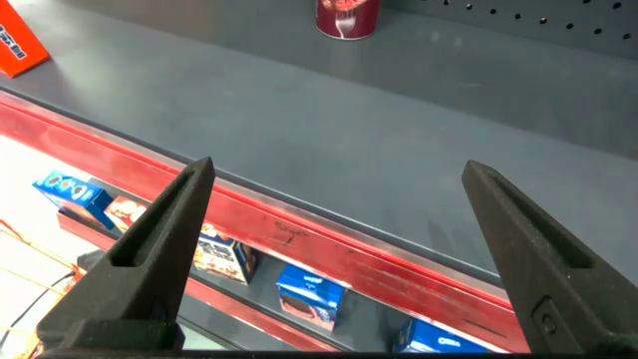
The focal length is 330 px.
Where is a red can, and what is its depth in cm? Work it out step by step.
Location: (346, 16)
Opposite edges: (316, 19), (376, 19)
Apparent span = 376 - 316 = 60 px
Real span ~ 6.5 cm
Distance from the camera = focal length * real span / apparent span = 330 * 6.5 / 60 = 35.8 cm
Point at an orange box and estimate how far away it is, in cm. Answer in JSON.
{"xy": [23, 51], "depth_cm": 30.0}
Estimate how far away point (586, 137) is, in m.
0.284
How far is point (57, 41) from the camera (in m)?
0.330
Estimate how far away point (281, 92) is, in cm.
30.2
